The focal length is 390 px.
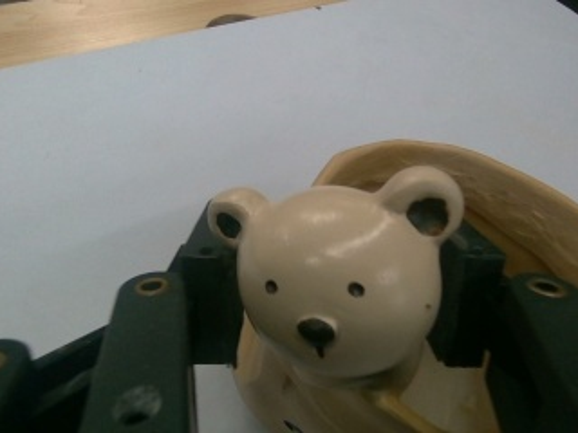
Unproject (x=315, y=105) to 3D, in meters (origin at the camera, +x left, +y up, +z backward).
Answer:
(-0.014, 0.061, -0.216)

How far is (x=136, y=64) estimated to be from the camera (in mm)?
215

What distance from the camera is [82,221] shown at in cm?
15.9

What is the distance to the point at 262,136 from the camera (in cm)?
19.8

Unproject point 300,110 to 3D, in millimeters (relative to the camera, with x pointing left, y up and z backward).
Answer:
(-6, 57, -212)

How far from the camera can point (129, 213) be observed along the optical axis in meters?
0.164

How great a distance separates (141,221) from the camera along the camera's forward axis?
0.162 meters

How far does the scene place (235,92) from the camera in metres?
0.213

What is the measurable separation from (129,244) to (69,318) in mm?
34

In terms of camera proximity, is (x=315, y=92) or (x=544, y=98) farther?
(x=544, y=98)

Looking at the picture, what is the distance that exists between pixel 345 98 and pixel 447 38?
10.7cm

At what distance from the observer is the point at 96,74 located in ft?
0.677

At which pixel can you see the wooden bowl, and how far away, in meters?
(553, 224), 0.084 meters

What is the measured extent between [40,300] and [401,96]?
8.13 inches

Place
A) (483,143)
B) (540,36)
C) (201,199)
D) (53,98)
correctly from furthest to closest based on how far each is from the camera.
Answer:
(540,36), (483,143), (53,98), (201,199)

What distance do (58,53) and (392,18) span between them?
0.735 feet

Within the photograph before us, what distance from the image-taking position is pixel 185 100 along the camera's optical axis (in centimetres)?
20.5
